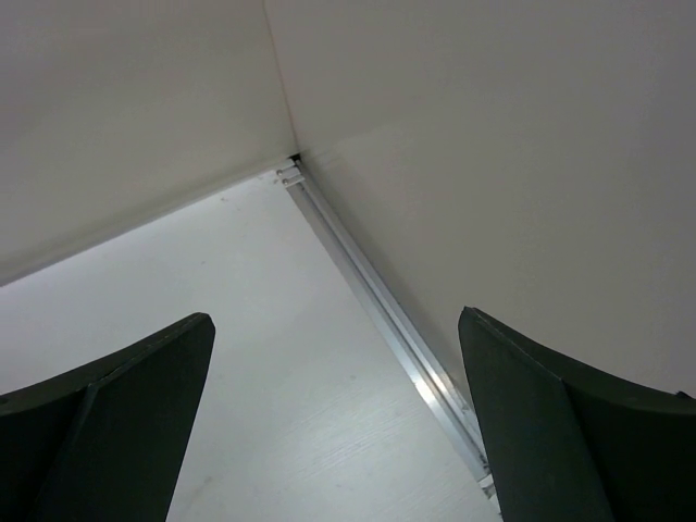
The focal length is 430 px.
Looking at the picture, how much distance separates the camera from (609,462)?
2.50 inches

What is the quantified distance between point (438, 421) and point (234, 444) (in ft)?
0.864

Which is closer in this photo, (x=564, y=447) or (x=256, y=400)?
(x=564, y=447)

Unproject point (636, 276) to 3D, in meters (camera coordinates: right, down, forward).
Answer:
(0.174, 0.008, 0.258)

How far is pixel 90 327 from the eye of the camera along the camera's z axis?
0.662 metres

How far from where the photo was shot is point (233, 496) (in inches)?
20.16

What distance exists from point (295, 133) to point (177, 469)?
750 mm

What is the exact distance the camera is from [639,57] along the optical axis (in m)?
0.200

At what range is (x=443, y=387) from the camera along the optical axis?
585 mm

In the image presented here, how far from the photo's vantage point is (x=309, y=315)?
2.112ft

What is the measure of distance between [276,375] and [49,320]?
0.392 metres

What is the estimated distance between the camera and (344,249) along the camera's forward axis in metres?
0.718

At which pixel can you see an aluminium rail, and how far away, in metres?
(382, 294), 0.669 metres

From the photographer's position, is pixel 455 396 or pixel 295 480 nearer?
pixel 295 480

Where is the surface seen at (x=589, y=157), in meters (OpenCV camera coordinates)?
(0.140, -0.063, 0.249)

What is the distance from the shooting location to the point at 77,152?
642mm

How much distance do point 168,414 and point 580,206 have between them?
264mm

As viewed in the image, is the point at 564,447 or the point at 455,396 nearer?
the point at 564,447
